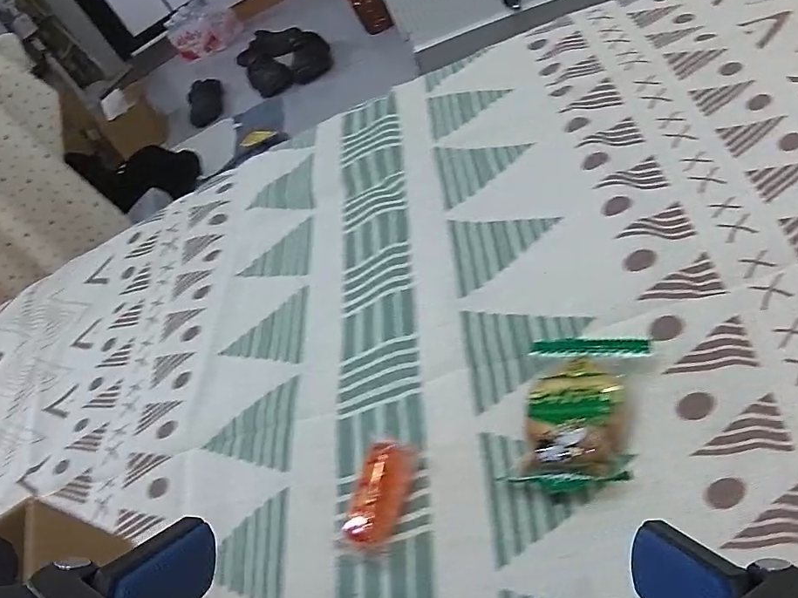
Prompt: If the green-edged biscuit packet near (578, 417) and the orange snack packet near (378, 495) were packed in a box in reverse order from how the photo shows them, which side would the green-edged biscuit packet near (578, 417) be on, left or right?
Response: left

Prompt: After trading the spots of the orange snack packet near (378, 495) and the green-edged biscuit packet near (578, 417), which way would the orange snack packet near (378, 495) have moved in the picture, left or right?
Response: right

